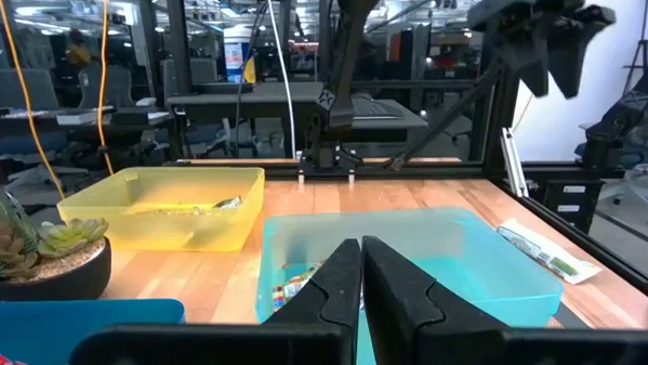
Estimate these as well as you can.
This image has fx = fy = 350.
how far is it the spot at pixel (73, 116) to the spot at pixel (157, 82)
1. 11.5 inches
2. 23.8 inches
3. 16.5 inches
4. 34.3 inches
4.
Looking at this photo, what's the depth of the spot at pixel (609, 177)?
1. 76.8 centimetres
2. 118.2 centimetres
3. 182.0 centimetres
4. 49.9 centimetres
1.
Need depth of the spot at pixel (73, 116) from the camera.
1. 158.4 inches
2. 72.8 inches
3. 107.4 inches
2.
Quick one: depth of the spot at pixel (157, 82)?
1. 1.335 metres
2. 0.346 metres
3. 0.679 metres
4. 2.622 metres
4.
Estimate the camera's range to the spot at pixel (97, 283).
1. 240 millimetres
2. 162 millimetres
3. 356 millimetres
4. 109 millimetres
3.
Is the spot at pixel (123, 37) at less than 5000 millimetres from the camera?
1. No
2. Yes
2.
